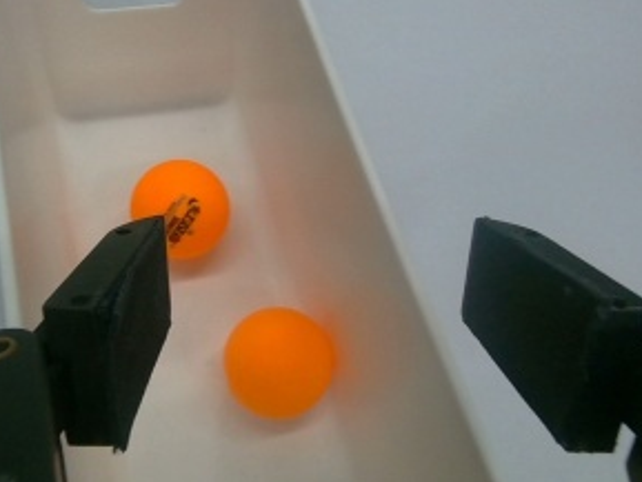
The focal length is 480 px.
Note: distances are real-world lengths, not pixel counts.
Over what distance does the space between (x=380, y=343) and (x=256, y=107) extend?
0.125 m

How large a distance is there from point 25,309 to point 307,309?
11.9 centimetres

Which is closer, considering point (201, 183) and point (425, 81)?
point (201, 183)

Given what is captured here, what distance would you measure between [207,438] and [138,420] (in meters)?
0.028

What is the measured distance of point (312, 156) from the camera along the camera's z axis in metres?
0.168

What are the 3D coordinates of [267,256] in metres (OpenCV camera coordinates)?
(-0.024, 0.007, 0.217)

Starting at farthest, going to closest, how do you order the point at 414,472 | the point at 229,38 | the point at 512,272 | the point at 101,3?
the point at 101,3
the point at 229,38
the point at 414,472
the point at 512,272

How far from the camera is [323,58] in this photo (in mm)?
146

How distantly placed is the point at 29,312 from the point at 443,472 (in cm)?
11.1

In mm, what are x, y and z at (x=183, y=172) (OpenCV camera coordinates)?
(-53, -27, 182)

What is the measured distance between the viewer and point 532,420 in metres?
0.223

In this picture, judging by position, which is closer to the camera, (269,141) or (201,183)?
(201,183)

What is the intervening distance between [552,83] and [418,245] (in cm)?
15.2

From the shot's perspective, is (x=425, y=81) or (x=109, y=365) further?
(x=425, y=81)

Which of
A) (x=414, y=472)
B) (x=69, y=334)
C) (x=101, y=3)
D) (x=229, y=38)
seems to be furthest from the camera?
(x=101, y=3)

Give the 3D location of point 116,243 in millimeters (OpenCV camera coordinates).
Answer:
(-37, 0, 85)

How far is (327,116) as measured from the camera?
0.150m

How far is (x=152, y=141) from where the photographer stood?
225 mm

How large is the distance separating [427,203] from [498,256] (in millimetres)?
162

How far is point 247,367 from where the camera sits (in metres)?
0.171

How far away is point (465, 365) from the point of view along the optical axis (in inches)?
8.89

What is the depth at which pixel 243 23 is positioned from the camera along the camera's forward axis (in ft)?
0.669

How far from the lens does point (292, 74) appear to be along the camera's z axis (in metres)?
0.171
